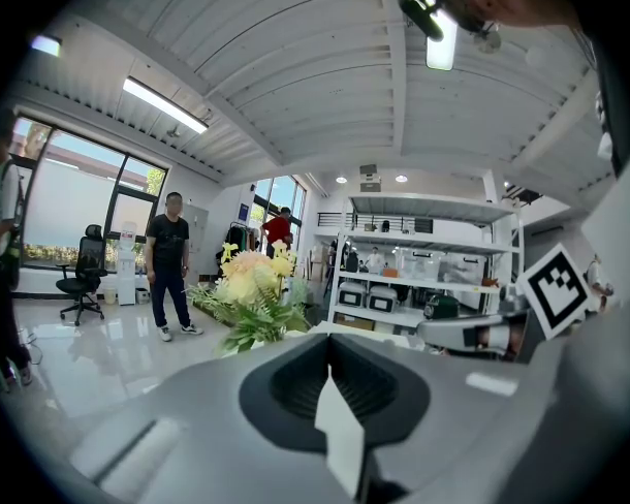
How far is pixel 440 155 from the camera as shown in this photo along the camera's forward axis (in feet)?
5.311

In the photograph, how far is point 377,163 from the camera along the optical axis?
202.6 centimetres

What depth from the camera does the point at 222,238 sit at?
3639 mm

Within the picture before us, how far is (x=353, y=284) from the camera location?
5.221 feet

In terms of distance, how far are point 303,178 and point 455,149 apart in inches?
243.69

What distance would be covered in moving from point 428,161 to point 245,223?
4.403m

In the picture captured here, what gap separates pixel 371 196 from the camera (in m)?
1.486

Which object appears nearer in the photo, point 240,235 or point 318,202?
point 240,235

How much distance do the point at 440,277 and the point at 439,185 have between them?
6.334 m

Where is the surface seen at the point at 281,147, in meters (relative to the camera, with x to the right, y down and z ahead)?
(-0.576, -1.749, 2.320)

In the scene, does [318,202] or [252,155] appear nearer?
[252,155]

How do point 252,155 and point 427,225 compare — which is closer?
point 252,155

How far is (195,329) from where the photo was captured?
62.33 inches

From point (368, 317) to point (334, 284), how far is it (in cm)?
46.2

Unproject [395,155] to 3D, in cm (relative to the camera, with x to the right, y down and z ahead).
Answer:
(111.0, -138.2, 185.0)

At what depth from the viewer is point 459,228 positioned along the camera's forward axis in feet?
16.197

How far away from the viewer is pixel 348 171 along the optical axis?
673.4 centimetres

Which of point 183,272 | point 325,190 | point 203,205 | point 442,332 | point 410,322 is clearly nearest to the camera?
point 442,332

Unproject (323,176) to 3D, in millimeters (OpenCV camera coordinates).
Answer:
(417, -3905, 7562)

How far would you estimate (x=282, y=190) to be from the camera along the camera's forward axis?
6.055 metres

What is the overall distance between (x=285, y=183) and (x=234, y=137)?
4.186m

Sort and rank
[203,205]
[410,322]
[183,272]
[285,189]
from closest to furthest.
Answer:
[410,322] → [183,272] → [203,205] → [285,189]

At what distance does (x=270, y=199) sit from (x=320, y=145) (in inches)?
144.51
